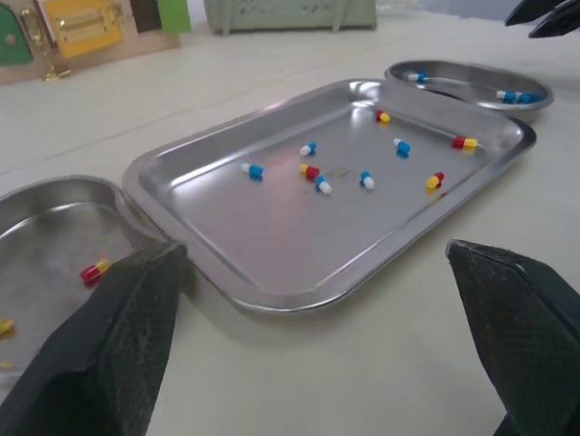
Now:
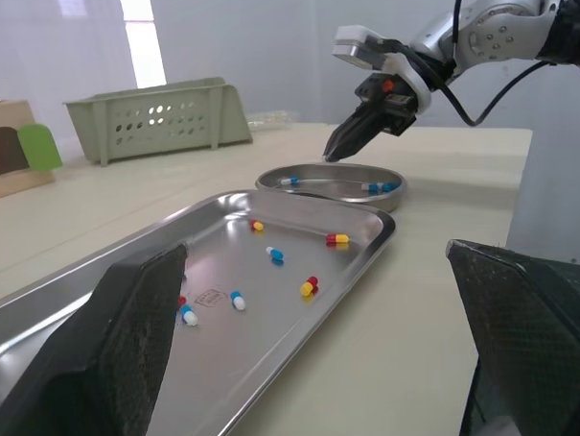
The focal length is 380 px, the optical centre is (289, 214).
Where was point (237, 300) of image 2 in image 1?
[367, 179]
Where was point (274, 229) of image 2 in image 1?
[400, 122]
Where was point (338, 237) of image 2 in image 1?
[467, 141]
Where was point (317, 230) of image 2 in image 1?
[446, 131]
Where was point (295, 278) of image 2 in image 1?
[422, 171]
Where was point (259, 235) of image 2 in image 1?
[383, 127]
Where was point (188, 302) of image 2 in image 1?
[321, 173]
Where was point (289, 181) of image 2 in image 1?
[416, 76]
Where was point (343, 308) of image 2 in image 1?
[467, 206]
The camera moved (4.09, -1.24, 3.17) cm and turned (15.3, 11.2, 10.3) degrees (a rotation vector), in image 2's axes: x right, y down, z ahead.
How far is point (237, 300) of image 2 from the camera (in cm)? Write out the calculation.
In image 1: (367, 179)
Lens distortion: small
Corrected for the turn = (367, 179) rotated by (-15.3, -11.2, -10.3) degrees = (294, 274)
Shift in x = 294 - 237 = 57 px
Pixels from centre = 294 - 289 = 5 px
Depth = (focal length * move right - pixels from centre * move ahead) / shift = (380 * 4.09 - 5 * 3.17) / 57 = (1554.2 - 15.85) / 57 = 1538.35 / 57 = 27.0 cm
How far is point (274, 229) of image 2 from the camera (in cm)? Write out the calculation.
In image 1: (400, 122)
Lens distortion: small
Corrected for the turn = (400, 122) rotated by (-15.3, -11.2, -10.3) degrees = (312, 216)
Shift in x = 312 - 274 = 38 px
Pixels from centre = 312 - 289 = 23 px
Depth = (focal length * move right - pixels from centre * move ahead) / shift = (380 * 4.09 - 23 * 3.17) / 38 = (1554.2 - 72.91) / 38 = 1481.29 / 38 = 39.0 cm
